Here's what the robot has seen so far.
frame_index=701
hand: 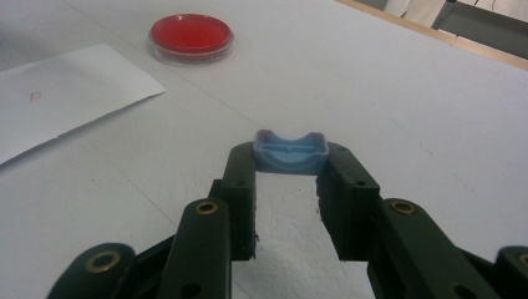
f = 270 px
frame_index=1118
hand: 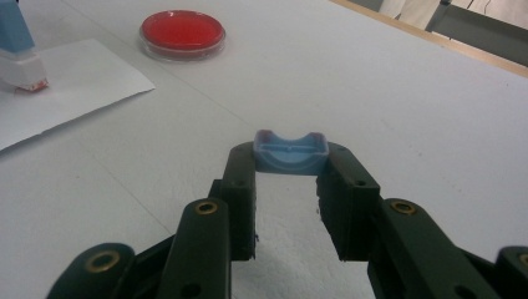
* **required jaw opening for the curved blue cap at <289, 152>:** 0.010 meters.
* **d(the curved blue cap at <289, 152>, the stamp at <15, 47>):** 0.187 meters.
